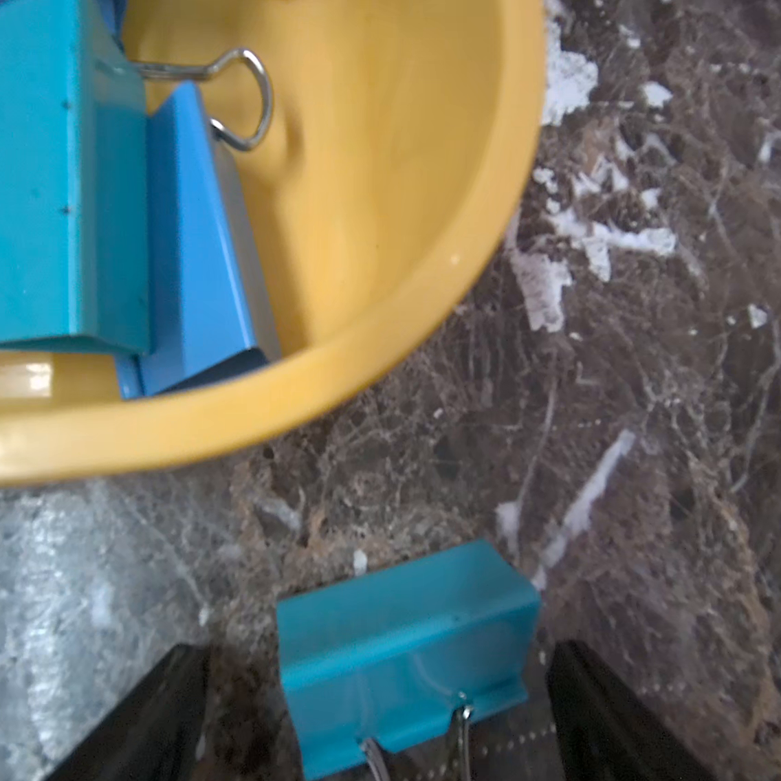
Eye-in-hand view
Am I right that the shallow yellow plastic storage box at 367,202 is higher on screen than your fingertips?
Yes.
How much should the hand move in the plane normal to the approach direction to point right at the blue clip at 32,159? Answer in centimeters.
5.4 centimeters left, then 8.8 centimeters up.
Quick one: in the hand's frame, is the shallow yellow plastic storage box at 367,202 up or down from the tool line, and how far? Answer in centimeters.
7.9 centimeters up.
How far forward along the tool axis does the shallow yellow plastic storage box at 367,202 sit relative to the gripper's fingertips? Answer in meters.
~0.058 meters.
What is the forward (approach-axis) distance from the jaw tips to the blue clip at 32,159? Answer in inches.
~0.7 inches.
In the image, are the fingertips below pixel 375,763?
No.
